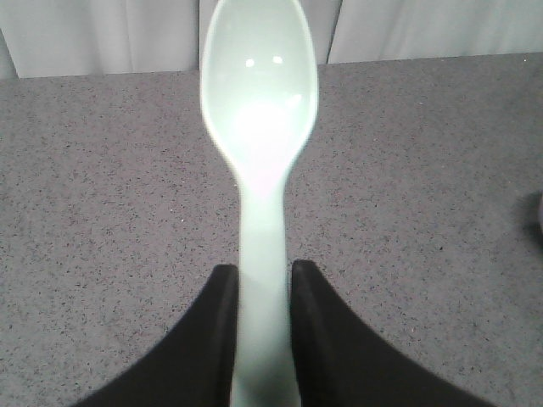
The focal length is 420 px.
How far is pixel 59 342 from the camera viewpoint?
1.281ft

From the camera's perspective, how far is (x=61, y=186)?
0.510 m

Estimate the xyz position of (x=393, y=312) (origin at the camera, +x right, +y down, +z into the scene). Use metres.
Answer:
(0.138, 0.134, 0.440)

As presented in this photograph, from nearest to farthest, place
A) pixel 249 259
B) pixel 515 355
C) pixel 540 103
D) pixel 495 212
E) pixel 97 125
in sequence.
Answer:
pixel 249 259
pixel 515 355
pixel 495 212
pixel 97 125
pixel 540 103

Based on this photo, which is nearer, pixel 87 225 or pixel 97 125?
pixel 87 225

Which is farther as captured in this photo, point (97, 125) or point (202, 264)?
point (97, 125)

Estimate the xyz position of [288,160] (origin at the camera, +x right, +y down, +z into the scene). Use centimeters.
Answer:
(0.8, -0.7, 12.4)

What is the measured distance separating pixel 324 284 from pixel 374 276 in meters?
0.391

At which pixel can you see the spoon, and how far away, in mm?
(259, 161), 125 mm

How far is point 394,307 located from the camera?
0.444 metres

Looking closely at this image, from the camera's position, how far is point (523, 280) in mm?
479

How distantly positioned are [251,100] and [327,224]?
0.397m

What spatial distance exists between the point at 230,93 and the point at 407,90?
0.652 meters

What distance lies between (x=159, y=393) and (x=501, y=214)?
581mm

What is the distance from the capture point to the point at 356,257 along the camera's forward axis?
48.1 centimetres

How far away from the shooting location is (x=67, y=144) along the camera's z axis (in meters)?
0.557

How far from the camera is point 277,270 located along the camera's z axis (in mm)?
109

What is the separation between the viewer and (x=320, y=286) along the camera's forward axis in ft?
0.324
